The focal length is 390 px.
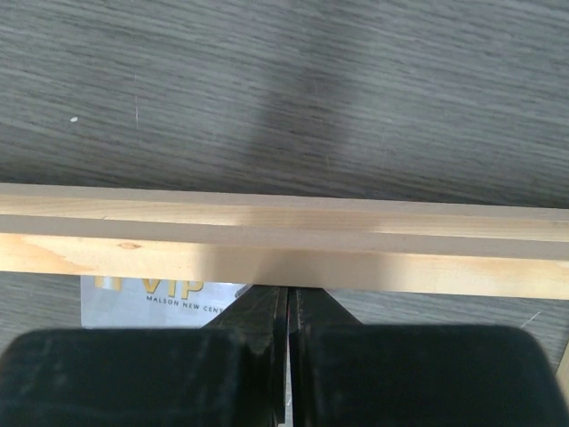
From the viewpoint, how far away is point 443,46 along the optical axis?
0.122 meters

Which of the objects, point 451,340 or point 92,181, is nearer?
point 451,340

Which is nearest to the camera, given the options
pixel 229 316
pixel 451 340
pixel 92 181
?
pixel 451 340

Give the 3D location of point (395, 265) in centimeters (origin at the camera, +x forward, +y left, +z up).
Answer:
(9.9, -2.9, -1.4)

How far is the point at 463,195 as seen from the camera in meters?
0.138

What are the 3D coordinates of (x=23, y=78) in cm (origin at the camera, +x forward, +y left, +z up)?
(13.2, 8.8, 4.5)

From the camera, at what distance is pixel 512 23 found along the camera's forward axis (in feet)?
0.388

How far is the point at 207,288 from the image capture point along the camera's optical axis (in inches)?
6.17

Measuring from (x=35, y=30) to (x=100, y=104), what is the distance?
1.13 inches

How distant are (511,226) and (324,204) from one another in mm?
63

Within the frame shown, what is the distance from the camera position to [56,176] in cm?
14.3

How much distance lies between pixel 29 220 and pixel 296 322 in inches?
3.09

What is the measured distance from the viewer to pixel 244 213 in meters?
0.125

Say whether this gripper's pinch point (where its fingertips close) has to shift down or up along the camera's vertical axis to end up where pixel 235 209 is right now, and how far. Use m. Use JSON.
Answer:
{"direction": "up", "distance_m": 0.021}

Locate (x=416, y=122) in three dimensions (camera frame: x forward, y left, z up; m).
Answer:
(0.130, -0.045, 0.031)

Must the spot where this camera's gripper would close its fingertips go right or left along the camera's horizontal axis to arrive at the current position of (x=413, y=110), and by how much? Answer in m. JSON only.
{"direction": "right", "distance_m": 0.042}

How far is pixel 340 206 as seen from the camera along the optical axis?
0.419 feet

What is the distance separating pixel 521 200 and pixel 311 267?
0.296 ft

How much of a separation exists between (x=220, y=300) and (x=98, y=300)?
0.170 feet

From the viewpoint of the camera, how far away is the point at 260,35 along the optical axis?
124mm

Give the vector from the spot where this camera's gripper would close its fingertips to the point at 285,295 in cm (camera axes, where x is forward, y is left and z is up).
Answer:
(-4.7, 0.1, -0.2)

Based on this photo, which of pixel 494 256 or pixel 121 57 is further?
pixel 121 57

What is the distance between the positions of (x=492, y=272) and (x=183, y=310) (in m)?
0.118

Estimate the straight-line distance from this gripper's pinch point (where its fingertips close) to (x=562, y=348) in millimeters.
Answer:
124

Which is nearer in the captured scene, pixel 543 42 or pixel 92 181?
pixel 543 42

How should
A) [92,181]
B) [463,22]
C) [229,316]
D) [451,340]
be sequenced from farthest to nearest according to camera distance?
1. [92,181]
2. [463,22]
3. [229,316]
4. [451,340]

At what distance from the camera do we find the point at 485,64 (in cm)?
12.3
